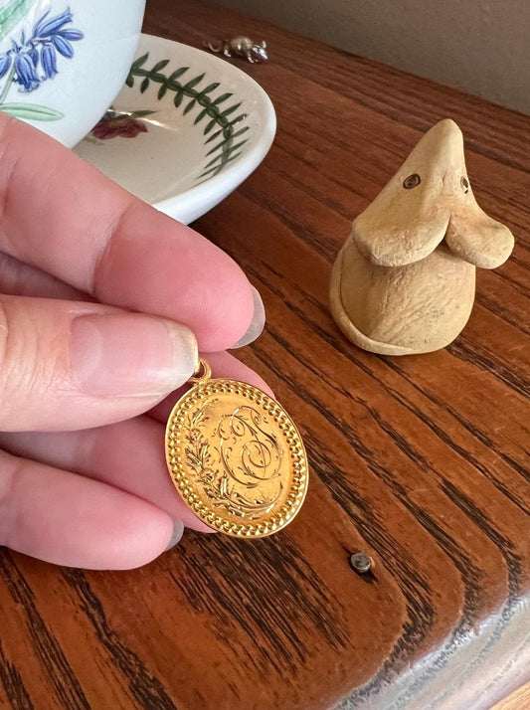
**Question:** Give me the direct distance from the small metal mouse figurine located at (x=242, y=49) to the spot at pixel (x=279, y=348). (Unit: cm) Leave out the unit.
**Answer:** 14.1

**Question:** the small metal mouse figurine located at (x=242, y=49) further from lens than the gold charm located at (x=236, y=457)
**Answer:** yes

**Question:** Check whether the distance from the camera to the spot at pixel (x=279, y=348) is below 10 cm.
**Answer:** no

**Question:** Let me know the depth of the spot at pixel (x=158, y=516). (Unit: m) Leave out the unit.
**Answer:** 0.139

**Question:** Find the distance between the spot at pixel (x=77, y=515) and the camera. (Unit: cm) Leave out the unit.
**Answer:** 13.6

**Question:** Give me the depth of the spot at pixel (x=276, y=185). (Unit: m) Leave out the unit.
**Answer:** 0.214

